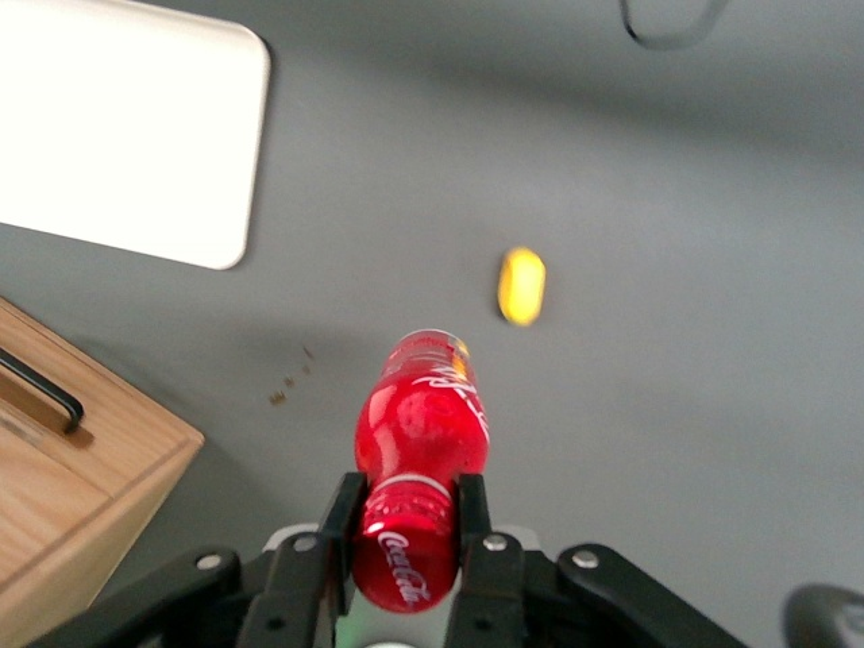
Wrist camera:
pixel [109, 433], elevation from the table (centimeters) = 10
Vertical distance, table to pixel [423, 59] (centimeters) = 0
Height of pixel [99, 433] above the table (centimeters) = 11
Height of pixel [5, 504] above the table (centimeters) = 23
